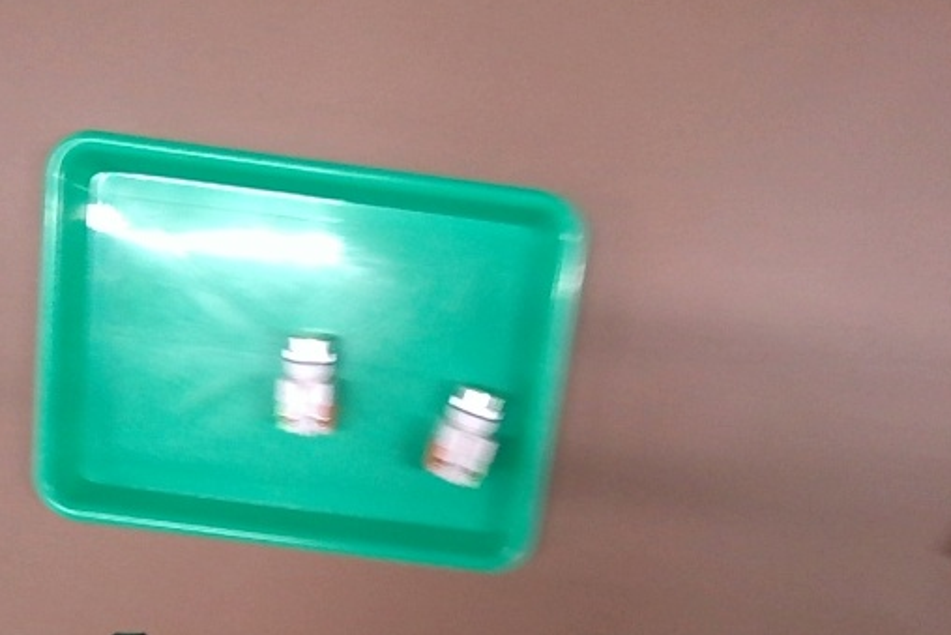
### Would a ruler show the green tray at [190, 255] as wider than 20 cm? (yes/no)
Yes

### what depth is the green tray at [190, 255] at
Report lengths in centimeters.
Depth: 47.7 cm.

